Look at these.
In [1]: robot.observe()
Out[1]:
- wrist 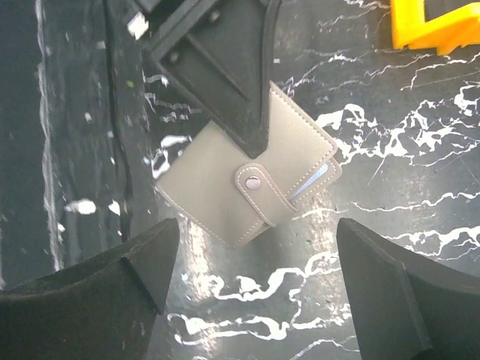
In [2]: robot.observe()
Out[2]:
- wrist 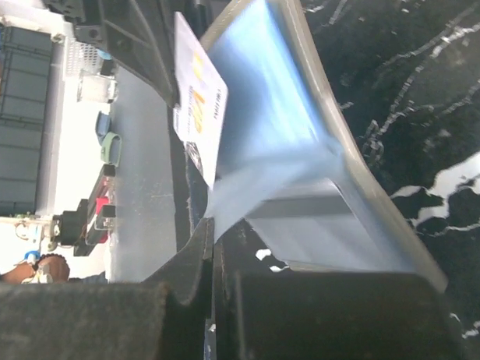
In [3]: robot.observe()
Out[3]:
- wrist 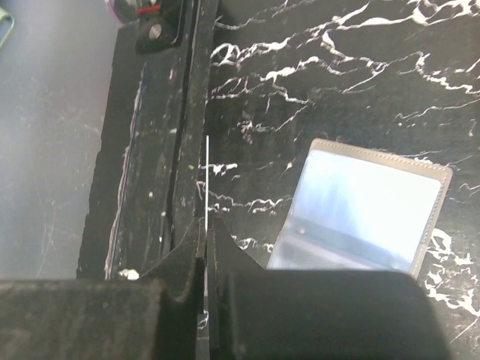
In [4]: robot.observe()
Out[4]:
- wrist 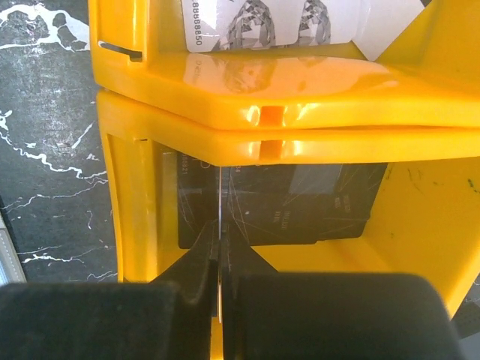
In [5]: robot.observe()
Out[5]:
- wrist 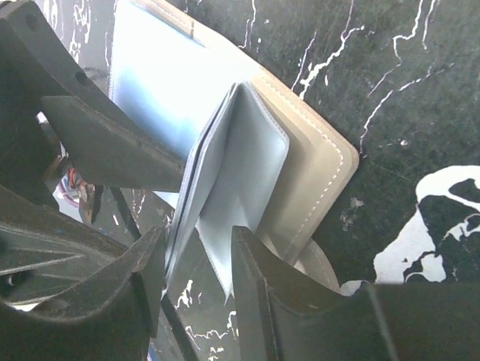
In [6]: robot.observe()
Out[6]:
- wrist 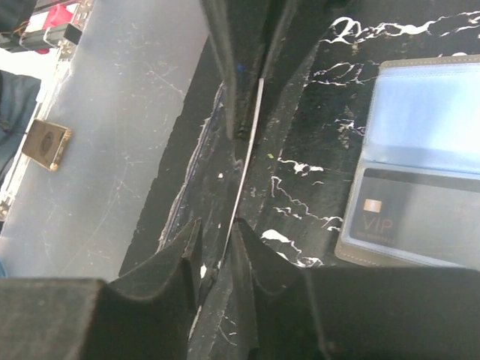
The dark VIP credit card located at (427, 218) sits 217 mm from the camera.
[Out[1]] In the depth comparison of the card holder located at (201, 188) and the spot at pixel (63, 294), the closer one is the spot at pixel (63, 294).
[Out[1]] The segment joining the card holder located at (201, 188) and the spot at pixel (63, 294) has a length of 154 mm.
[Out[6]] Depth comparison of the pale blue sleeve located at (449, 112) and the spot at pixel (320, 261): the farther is the spot at pixel (320, 261).
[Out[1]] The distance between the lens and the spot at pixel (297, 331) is 299 mm.
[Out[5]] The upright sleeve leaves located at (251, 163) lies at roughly 150 mm from the camera.
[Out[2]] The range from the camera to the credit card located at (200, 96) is 160 mm.
